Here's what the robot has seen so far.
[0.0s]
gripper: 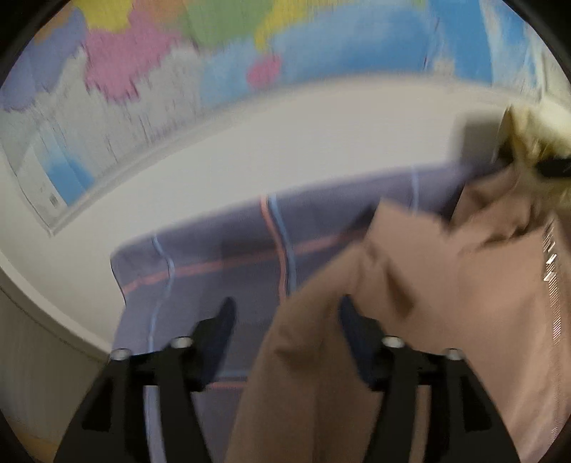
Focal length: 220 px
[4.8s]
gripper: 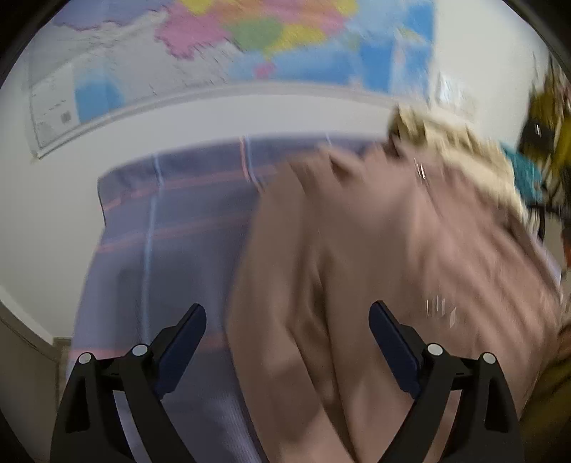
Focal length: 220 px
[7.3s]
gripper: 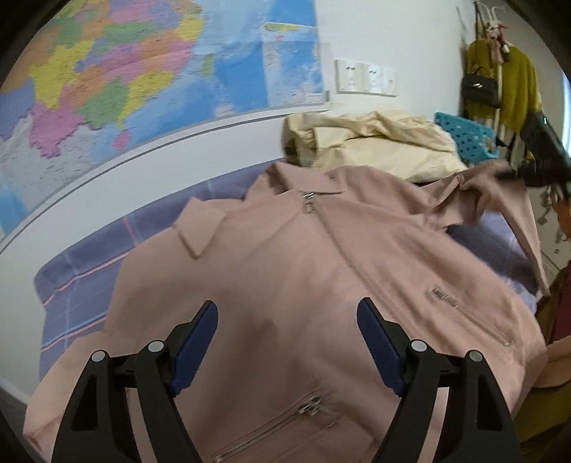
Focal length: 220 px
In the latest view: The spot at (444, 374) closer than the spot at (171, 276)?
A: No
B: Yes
B

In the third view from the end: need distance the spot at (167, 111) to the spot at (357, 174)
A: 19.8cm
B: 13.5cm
A

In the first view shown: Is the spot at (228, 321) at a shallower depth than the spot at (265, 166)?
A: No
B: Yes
B

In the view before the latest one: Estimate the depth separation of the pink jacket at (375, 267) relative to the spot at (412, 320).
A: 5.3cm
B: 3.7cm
B

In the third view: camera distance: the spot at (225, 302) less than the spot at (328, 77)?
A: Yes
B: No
A

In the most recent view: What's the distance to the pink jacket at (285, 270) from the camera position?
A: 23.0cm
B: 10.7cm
A

